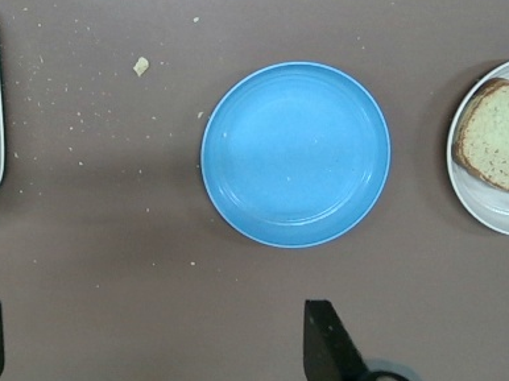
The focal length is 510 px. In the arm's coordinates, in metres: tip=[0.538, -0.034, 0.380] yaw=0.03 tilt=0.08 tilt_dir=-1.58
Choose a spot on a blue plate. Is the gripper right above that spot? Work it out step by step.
Blue plate: pixel (297, 152)
Going straight down, the gripper lands at: (179, 116)
Error right in the picture ≈ 0.126 m
Error up in the picture ≈ -0.041 m
Picture right, in the arm's axes = (cos(yaw), sin(yaw)) = (cos(0.03), sin(0.03)) = (1.000, 0.030)
Picture up, in the arm's axes = (-sin(yaw), cos(yaw)) = (-0.030, 1.000)
Move = error right × picture right + error up × picture up = 0.126 × (1.000, 0.030) + (-0.041) × (-0.030, 1.000) = (0.127, -0.037) m
New position = tip + move = (0.538, -0.034) + (0.127, -0.037) = (0.665, -0.071) m
Length of the move = √(0.127² + (-0.037)²) = 0.132 m
Lined up (within 0.02 m)? 0.132 ≥ 0.02, so no
